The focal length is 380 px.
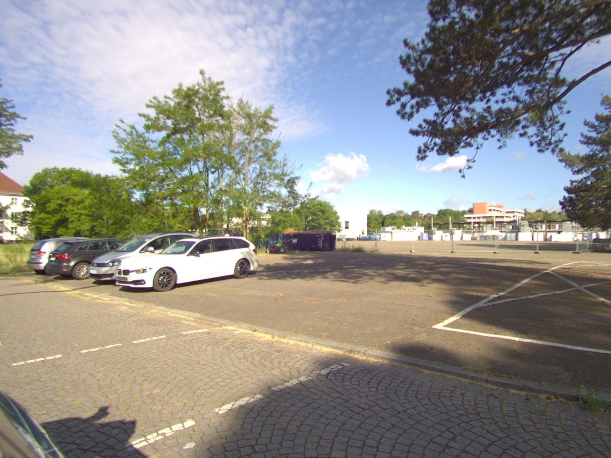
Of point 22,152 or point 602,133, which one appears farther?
point 22,152

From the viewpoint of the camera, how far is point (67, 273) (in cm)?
1382

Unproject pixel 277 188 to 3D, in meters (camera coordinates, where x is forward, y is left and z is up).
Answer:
(27.76, 2.06, 2.85)

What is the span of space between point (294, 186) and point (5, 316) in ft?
61.3

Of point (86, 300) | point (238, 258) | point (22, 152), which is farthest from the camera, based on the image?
point (22, 152)

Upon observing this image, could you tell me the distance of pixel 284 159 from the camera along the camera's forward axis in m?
28.3

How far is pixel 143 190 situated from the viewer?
18.3m

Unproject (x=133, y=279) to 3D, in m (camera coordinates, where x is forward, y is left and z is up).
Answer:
(10.45, 4.61, -1.32)

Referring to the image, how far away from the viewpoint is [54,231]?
7577 centimetres

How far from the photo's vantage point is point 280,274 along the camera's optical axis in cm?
1431

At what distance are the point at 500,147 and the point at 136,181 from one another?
60.2ft

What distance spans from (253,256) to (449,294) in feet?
22.5

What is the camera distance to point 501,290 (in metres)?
9.40

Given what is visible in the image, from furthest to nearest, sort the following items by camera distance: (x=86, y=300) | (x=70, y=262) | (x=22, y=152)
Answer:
(x=22, y=152) → (x=70, y=262) → (x=86, y=300)

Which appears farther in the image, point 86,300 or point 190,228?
point 190,228

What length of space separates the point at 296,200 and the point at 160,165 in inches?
311

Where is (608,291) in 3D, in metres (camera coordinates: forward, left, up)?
(8.72, -7.17, -1.44)

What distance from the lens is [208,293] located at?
10.6 m

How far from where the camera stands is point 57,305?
29.7 ft

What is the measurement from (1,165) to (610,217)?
8306 centimetres

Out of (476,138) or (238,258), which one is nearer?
(476,138)

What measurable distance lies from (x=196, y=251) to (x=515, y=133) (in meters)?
9.64

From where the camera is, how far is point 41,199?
247 ft
